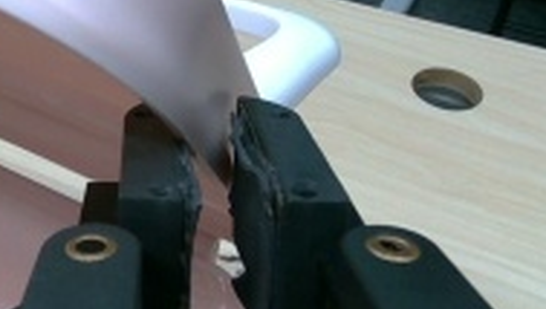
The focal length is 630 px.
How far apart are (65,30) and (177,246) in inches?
1.17

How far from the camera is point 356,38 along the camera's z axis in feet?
1.745

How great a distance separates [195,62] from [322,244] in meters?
0.032

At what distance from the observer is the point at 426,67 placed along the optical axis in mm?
510

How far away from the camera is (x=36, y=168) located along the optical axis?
0.399m

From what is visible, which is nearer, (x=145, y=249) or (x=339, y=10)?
(x=145, y=249)

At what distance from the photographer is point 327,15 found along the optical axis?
55.5 cm

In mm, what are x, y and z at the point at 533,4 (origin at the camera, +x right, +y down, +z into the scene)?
(666, -398, 1772)

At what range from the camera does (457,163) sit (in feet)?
1.448

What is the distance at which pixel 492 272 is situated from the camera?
38.1 centimetres

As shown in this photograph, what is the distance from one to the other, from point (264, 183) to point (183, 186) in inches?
0.41

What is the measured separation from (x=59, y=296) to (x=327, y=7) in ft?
1.740

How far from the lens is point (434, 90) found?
0.512 metres

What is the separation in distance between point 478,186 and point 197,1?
0.368 m

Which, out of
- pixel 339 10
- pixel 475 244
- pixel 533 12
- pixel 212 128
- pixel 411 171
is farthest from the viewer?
pixel 533 12

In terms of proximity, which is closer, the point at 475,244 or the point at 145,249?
the point at 145,249

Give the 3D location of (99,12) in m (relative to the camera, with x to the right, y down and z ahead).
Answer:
(-0.022, -0.018, 0.075)

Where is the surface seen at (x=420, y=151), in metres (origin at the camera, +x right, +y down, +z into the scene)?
(0.095, -0.003, 0.445)

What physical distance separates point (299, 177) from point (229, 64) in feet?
0.088

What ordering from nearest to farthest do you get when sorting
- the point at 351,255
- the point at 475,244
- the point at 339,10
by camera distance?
the point at 351,255
the point at 475,244
the point at 339,10

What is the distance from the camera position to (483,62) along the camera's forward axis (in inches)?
20.59

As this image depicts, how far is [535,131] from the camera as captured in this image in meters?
0.469
